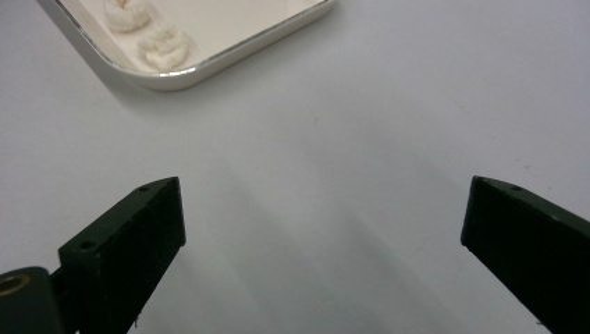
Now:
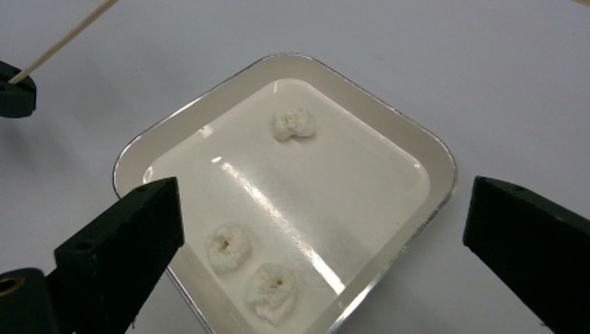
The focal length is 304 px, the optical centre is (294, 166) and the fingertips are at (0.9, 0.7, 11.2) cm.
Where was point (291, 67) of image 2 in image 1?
out of view
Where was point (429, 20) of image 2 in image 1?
out of view
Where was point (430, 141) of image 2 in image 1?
out of view
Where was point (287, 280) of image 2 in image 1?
[179, 36]
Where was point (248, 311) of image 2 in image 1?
[139, 59]
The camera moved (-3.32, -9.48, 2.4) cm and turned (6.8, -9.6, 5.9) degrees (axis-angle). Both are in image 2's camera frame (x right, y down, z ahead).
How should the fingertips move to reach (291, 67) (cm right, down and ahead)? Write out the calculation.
Same point in image 1: out of view, so can't triangulate
Depth ≈ 21.8 cm
Right of the camera = (x - centre x) · depth / focal length = (291 - 294) · 21.8 / 304 = -0.2 cm
Down from the camera = (y - centre y) · depth / focal length = (67 - 166) · 21.8 / 304 = -7.1 cm
Offset = (right, down, depth) - fingertips = (-0.2, -7.1, 21.8) - (0.9, 0.7, 11.2) = (-1.1, -7.8, 10.6) cm
Between the fingers? no
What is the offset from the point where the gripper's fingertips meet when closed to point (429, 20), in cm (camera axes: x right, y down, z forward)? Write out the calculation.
Same point in image 1: out of view, so can't triangulate
Depth ≈ 26.0 cm
Right of the camera ≈ 11.7 cm
Down from the camera ≈ -12.7 cm
Offset = (right, down, depth) - fingertips = (11.7, -12.7, 26.0) - (0.9, 0.7, 11.2) = (10.8, -13.4, 14.8) cm
Between the fingers? no
